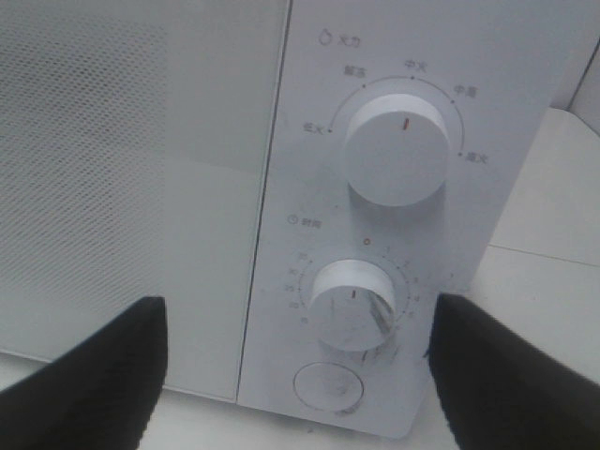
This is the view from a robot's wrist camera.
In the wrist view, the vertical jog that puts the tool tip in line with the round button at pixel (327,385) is 10.0 cm down.
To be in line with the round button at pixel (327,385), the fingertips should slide 1.6 cm right.
